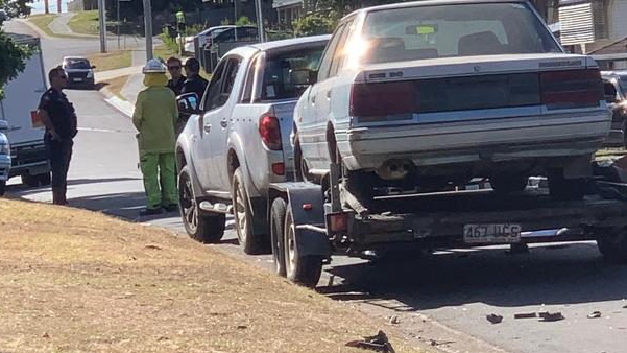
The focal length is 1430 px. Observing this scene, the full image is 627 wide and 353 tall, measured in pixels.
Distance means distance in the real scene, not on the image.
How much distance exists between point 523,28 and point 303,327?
12.1 ft

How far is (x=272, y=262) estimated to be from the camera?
12945 mm

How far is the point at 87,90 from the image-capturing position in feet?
215

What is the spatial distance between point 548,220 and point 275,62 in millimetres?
3763

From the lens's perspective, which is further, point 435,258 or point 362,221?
point 435,258

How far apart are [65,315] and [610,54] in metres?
42.5

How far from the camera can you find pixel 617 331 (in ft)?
28.7

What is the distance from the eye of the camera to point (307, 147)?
11.5 meters

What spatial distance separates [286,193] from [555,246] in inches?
121

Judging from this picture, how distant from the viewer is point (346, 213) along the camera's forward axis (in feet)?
33.7

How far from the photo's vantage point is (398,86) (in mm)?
9907

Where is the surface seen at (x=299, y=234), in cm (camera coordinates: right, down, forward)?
(-10, 44, 1077)

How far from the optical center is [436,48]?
10.8 metres

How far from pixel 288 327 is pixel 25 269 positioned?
2.49 metres

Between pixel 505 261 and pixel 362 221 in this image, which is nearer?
pixel 362 221

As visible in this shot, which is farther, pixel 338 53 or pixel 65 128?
pixel 65 128

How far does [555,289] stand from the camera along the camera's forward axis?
34.3 feet

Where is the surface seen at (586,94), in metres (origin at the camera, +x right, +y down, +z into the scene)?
(1.94, -0.58, 10.14)

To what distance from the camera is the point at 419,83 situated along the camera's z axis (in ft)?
32.6

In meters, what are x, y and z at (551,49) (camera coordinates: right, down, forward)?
(1.81, -0.96, 10.86)

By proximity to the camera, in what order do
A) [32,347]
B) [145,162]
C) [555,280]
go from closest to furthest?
[32,347] < [555,280] < [145,162]

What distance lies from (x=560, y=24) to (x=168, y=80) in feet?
124

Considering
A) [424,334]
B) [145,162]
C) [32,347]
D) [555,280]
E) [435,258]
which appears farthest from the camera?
[145,162]
